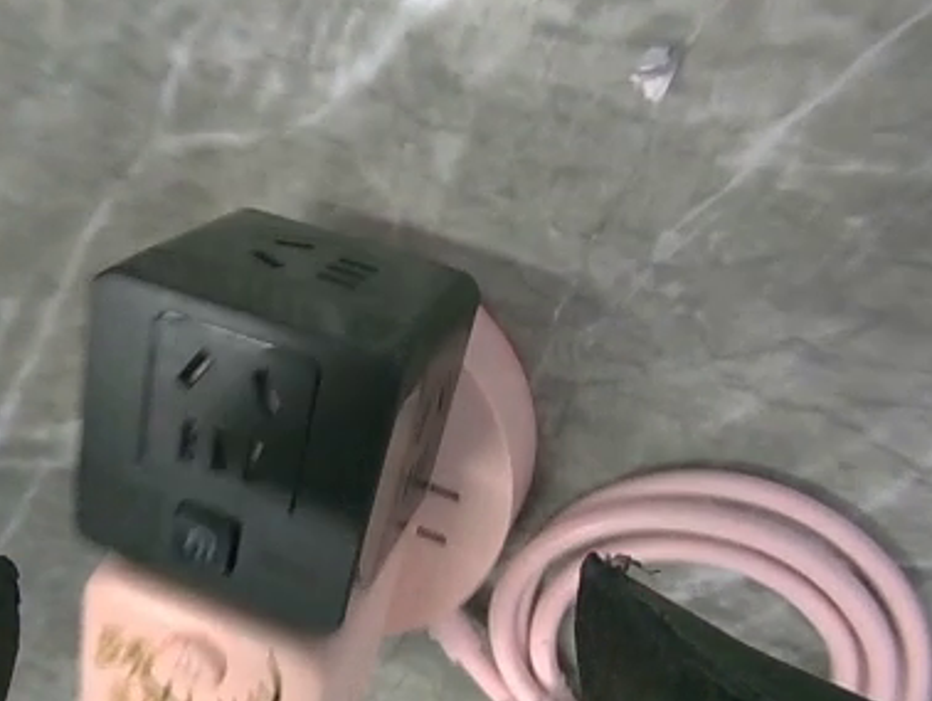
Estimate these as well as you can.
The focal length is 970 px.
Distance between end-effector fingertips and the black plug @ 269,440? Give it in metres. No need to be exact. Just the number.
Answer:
0.03
